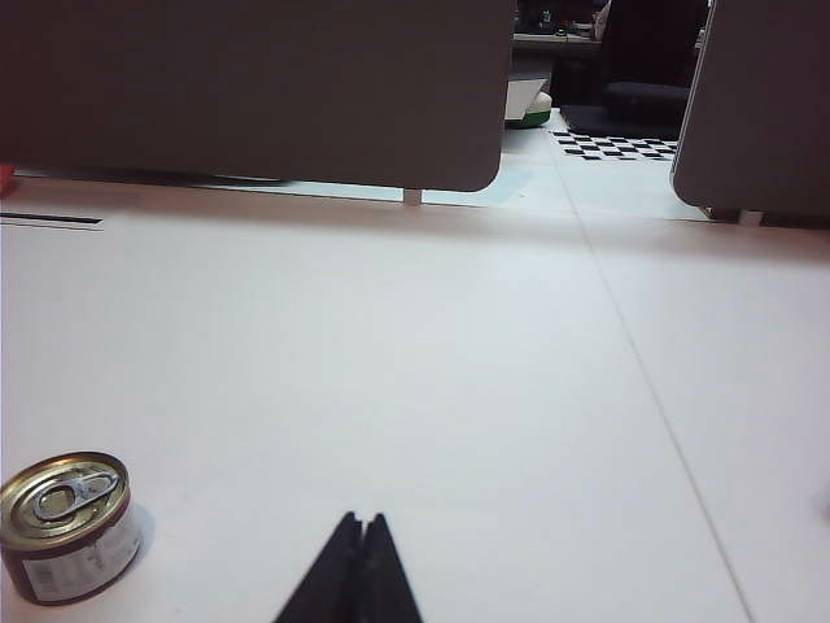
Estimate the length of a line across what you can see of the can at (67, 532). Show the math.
Physical size ~ 6.3 cm
Edge pixels: (52, 458), (82, 599)
Apparent size = sqrt((82 - 52)**2 + (599 - 458)**2) = 144 px
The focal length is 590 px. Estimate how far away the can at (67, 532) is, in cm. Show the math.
Distance = focal length * physical size / apparent size = 590 * 6.3 / 144 = 25.8 cm
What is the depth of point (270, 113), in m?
0.66
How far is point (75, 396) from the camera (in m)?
0.37
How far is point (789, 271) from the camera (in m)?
0.58
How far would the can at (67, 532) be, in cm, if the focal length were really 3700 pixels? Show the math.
Distance = focal length * physical size / apparent size = 3700 * 6.3 / 144 = 161.9 cm
